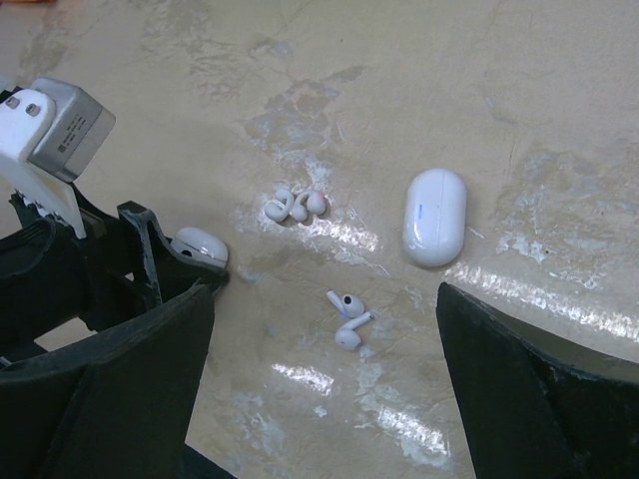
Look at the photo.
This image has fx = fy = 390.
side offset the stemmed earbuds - right by 15 mm
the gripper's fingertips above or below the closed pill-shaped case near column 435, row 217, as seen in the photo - below
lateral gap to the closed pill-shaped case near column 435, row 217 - right by 71 mm
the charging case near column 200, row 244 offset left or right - left by 102 mm
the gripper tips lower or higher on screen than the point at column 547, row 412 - higher
